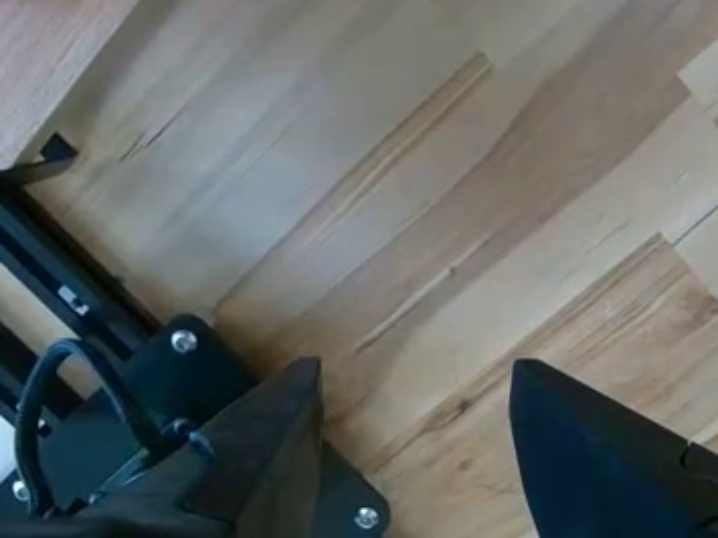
Query: Which is closest to the camera between the spot at pixel (203, 336) and the spot at pixel (678, 443)?
Result: the spot at pixel (678, 443)
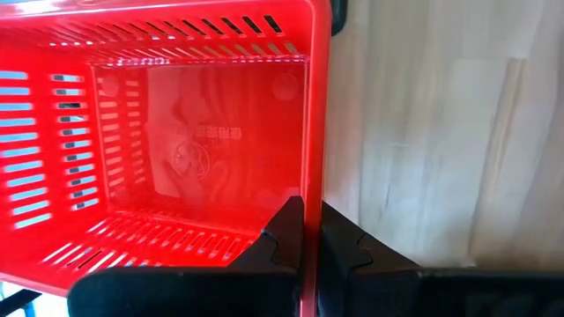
Query: Which is closest to the camera between the spot at pixel (282, 245) and the spot at pixel (108, 153)?
Result: the spot at pixel (282, 245)
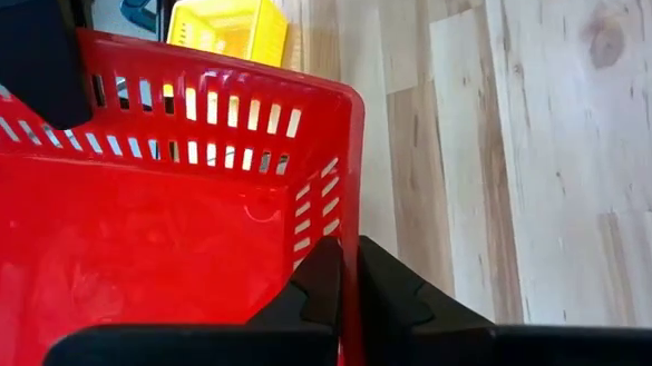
Query: Which is closest to the camera between the spot at pixel (261, 6) and the spot at pixel (527, 247)?
Result: the spot at pixel (527, 247)
